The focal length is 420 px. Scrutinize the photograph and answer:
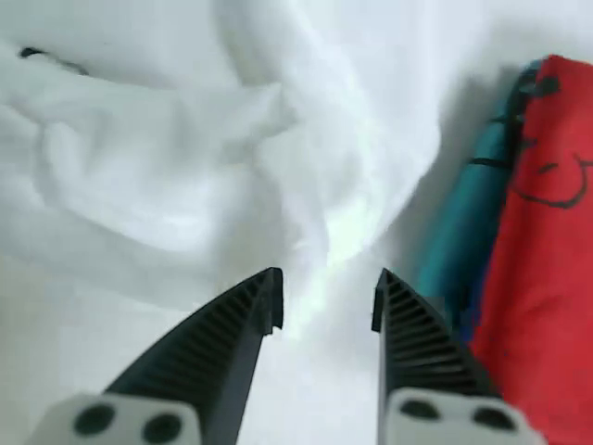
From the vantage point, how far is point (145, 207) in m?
0.17

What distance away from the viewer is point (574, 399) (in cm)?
14.3

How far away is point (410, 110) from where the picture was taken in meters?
0.19

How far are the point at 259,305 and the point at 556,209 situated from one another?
0.11m

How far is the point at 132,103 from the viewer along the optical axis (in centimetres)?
17.4

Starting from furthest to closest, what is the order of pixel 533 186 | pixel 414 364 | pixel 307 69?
pixel 307 69 > pixel 533 186 > pixel 414 364

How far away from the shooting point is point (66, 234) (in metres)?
0.18

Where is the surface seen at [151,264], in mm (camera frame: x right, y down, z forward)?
(-71, 19, 193)

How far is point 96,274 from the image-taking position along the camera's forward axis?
0.19m

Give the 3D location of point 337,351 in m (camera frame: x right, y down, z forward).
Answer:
(0.016, 0.065, 0.211)

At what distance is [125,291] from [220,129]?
0.09 metres

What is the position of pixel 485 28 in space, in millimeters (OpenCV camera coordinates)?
(79, -85, 183)

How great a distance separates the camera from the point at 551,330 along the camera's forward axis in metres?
0.14

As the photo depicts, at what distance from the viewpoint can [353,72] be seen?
183mm

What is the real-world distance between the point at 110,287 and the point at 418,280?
143mm

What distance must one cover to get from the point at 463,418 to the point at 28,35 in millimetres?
202

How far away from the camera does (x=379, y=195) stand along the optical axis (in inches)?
7.68

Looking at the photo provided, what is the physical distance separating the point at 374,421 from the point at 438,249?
0.334 ft

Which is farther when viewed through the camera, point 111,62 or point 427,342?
point 111,62

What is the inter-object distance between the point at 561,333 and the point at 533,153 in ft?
0.21

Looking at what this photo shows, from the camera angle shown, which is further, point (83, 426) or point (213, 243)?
point (213, 243)

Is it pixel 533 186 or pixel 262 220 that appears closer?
pixel 533 186

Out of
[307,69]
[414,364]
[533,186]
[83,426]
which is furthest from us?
[307,69]
